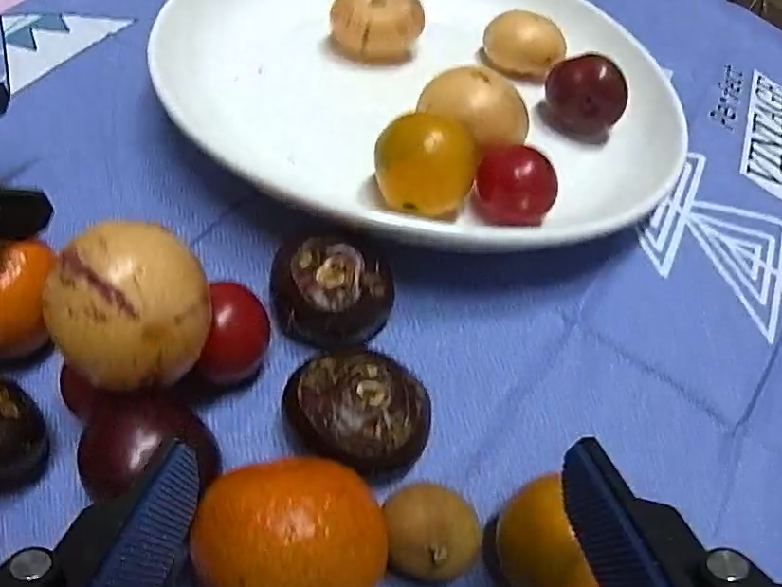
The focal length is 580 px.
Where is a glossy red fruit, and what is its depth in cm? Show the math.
Location: (516, 180)
Opposite edges: (475, 185), (557, 185)
Size in the image = 557 − 475 = 82 px
True size ≈ 3.0 cm
Depth = focal length × true size ÷ size in the image = 580 × 3.0 ÷ 82 = 21.2 cm
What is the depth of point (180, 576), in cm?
14.3
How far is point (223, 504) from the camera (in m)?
0.12
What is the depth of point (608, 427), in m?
0.18
